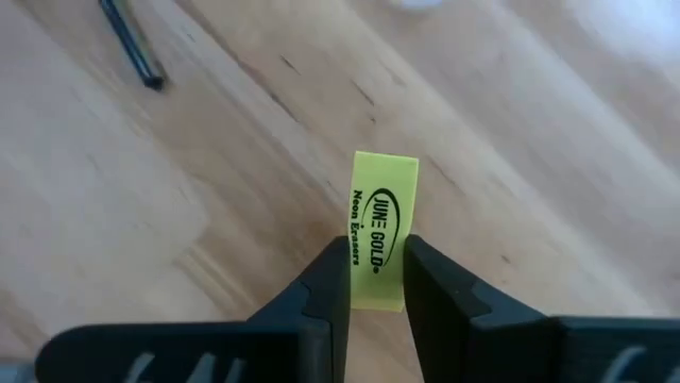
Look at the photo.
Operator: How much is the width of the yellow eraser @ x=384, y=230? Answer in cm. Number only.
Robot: 1.8
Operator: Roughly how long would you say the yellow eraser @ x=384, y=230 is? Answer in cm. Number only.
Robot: 4.7
